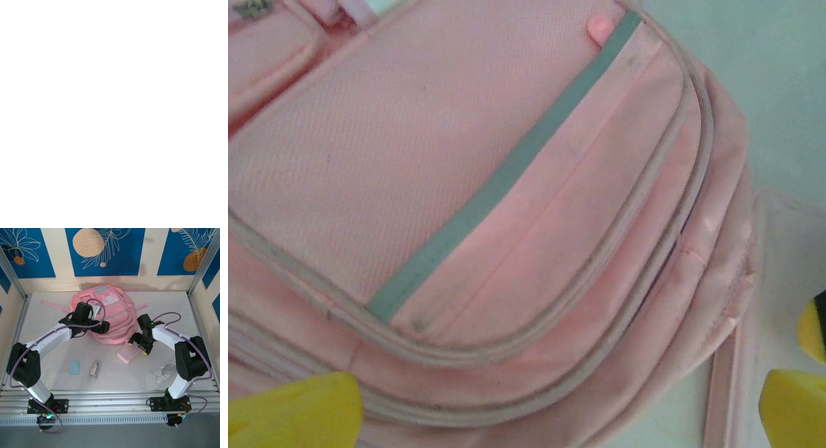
<question>What is the separation between the fingertips and the pencil case at column 782, row 336? Answer in a sentence.</question>
<answer>It measures 22.4 centimeters.</answer>
